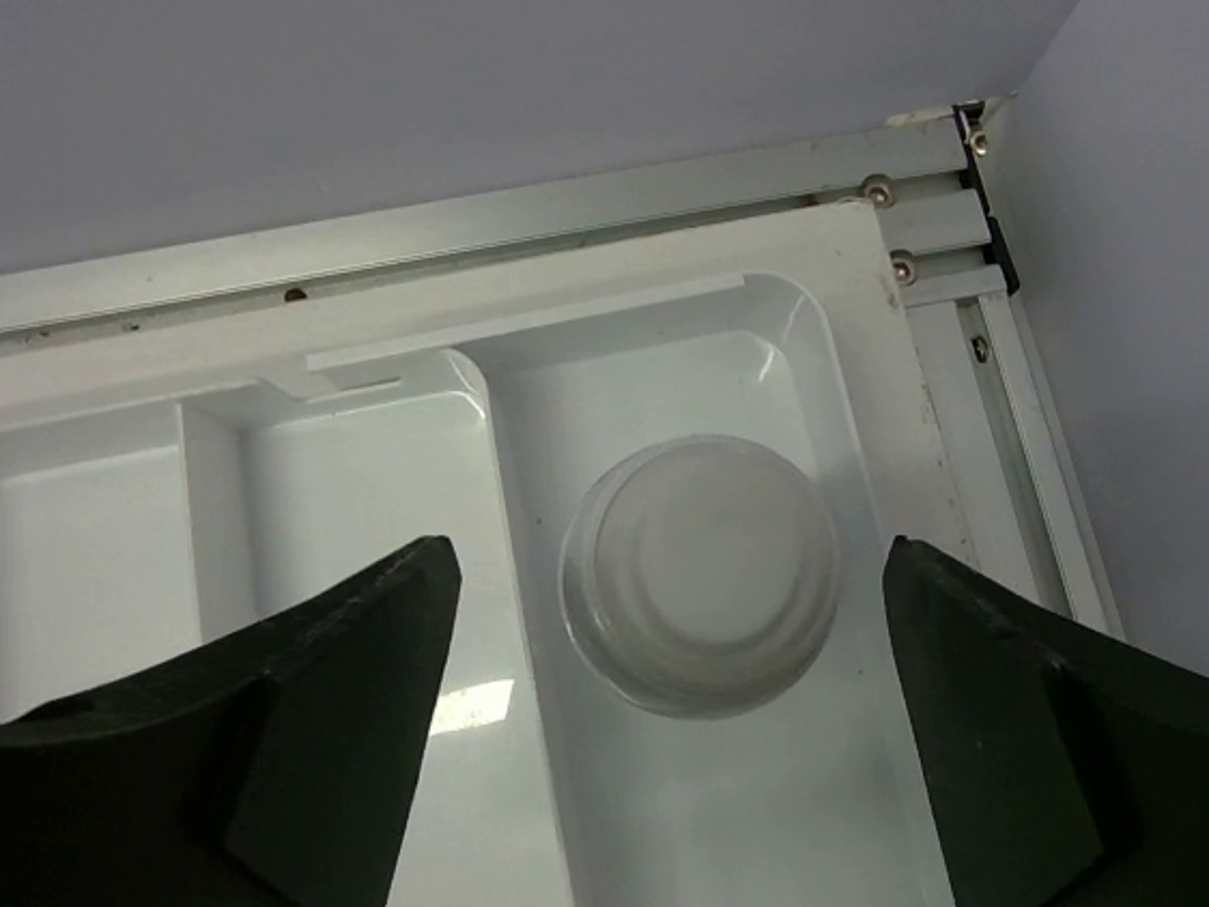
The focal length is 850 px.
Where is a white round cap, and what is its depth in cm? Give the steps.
Location: (700, 570)
Opposite edges: (700, 437), (700, 714)
Span in pixels = 714 - 437 = 277 px
Real span ≈ 3.3 cm
Distance = focal length · real span / span in pixels = 850 · 3.3 / 277 = 10.1 cm
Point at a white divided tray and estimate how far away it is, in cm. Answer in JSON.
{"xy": [594, 826], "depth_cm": 22.6}
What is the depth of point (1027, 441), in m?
0.286
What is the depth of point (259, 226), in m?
0.275
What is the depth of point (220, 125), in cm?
22.3
